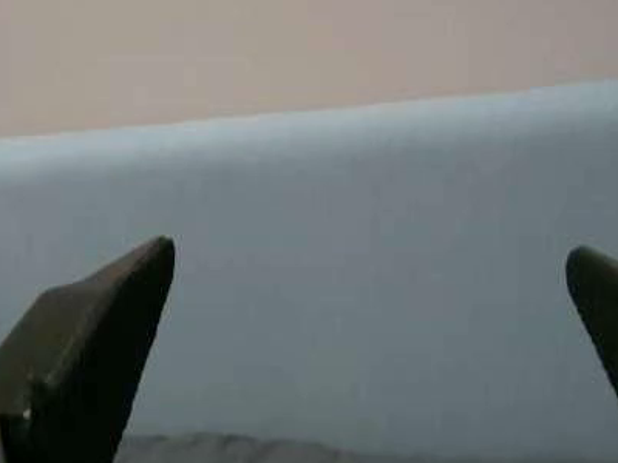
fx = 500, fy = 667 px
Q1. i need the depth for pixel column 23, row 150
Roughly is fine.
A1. Close to 33 inches.

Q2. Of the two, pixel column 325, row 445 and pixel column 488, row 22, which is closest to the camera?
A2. Pretty sure it's pixel column 488, row 22.

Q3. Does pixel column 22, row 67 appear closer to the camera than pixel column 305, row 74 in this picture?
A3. No

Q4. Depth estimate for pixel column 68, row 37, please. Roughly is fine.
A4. Somewhere near 33 inches.

